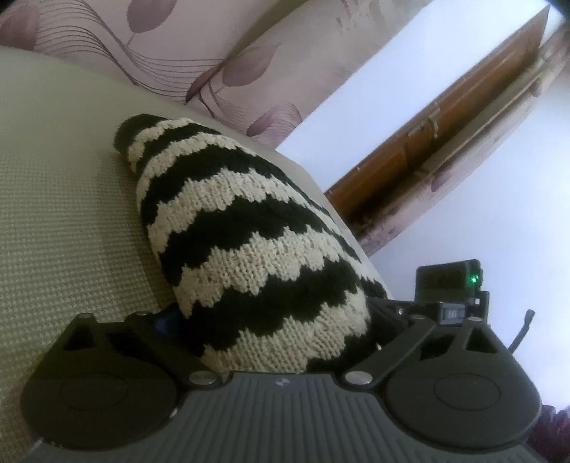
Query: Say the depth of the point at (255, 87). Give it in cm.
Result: 34.4 centimetres
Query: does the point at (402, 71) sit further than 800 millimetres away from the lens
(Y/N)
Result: N
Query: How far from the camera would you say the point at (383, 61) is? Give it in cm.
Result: 45.0 centimetres
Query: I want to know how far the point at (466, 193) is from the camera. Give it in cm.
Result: 131.8 centimetres
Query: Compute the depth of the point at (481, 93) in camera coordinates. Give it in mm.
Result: 831 millimetres
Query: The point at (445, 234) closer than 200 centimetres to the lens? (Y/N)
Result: Y
